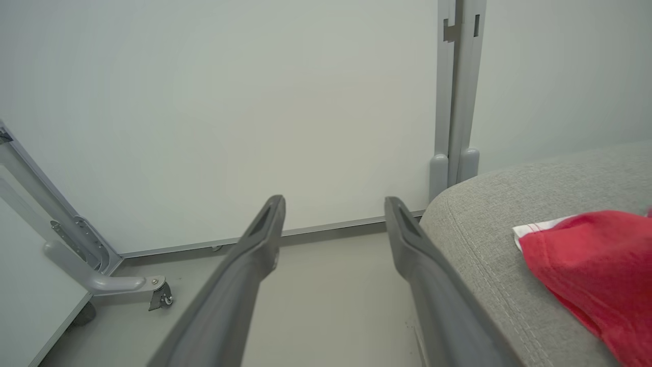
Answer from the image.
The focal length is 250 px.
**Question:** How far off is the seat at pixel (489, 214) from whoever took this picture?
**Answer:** Depth: 25.7 cm.

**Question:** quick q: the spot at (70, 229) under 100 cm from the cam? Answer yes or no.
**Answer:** yes

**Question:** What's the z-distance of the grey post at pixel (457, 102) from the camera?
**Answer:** The grey post at pixel (457, 102) sits about 46.8 cm away.

